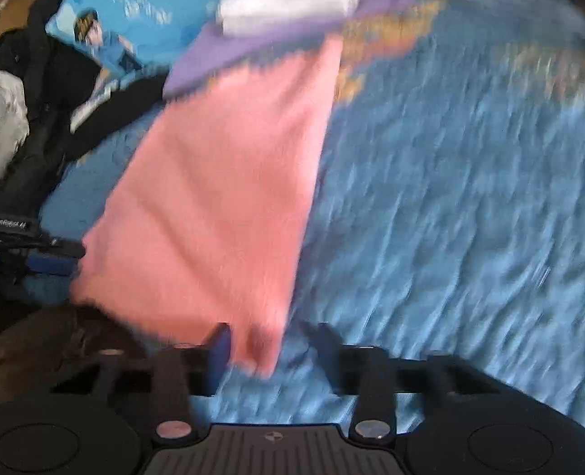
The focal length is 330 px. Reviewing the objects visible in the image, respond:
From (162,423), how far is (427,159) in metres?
0.202

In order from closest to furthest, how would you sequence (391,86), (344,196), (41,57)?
(344,196) → (391,86) → (41,57)

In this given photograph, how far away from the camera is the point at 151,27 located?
22.10 inches

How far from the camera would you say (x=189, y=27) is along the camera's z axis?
585 mm

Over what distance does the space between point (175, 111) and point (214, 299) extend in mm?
295

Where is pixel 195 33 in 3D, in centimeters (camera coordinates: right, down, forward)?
(-19.9, -44.0, 60.1)

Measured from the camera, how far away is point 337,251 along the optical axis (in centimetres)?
19.5

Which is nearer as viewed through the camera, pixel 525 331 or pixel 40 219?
pixel 525 331

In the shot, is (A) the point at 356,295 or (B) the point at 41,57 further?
(B) the point at 41,57

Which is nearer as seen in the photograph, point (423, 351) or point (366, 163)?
point (423, 351)

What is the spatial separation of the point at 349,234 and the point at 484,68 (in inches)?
7.31

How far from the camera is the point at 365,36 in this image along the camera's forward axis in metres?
0.308

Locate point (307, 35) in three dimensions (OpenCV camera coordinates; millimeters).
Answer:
(21, -250, 359)

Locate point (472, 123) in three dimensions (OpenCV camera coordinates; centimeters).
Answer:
(12.4, -7.9, 19.6)

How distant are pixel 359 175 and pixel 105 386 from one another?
19.1 cm

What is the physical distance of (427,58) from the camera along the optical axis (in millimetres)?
251

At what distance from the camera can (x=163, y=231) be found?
0.277 metres

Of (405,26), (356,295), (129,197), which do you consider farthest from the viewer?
(129,197)

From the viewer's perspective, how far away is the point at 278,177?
0.245 meters

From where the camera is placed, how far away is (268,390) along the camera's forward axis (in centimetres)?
17.1

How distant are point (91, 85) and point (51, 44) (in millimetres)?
177

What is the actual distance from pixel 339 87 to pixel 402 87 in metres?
0.059

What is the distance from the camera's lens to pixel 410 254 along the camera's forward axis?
0.174m
